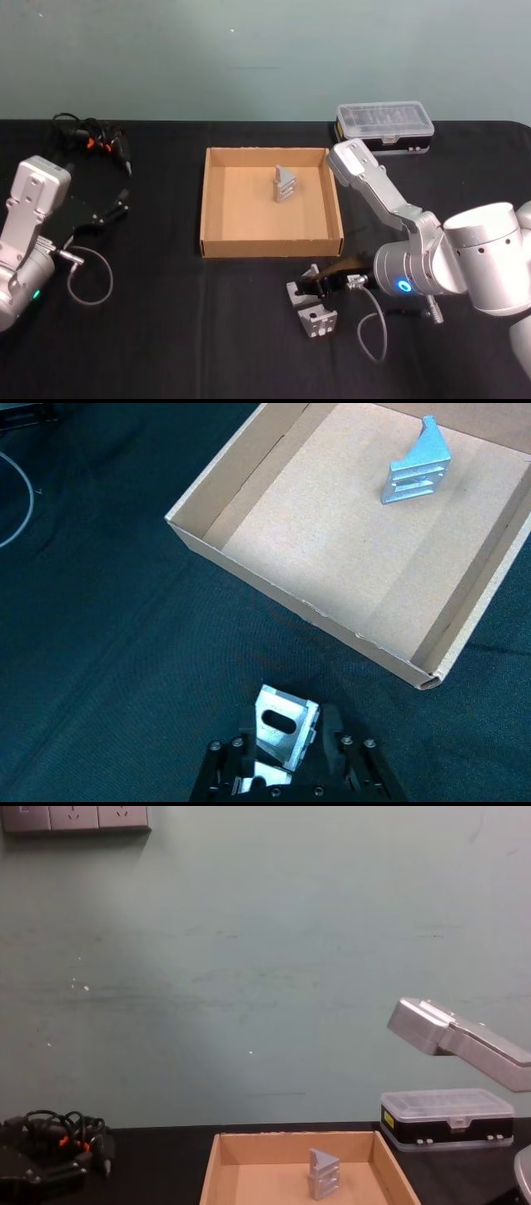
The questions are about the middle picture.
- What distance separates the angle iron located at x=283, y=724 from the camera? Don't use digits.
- Eight inches.
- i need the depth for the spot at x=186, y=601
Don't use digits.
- Ten inches.
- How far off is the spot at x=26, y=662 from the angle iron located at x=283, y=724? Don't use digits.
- Eight inches.
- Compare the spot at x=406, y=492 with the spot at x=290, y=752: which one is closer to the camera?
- The spot at x=290, y=752.
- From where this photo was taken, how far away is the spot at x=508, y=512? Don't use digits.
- Nine inches.
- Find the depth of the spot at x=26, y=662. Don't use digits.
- Ten inches.
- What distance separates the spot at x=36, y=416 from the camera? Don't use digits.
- Nine inches.
